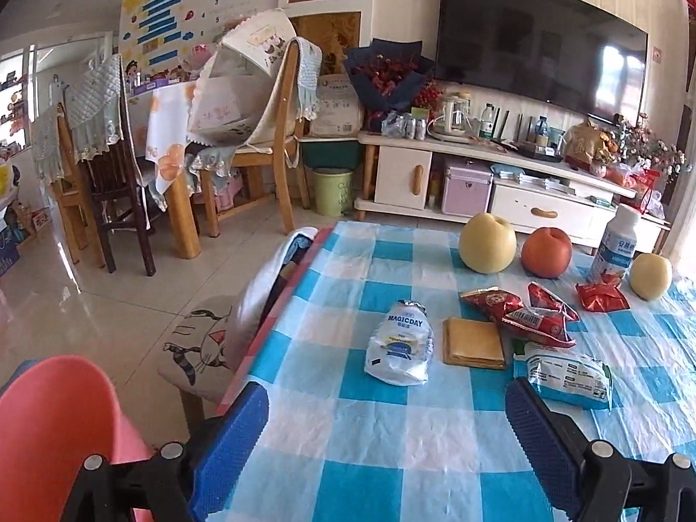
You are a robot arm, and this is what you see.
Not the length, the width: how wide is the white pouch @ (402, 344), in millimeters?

57

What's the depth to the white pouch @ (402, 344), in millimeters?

276

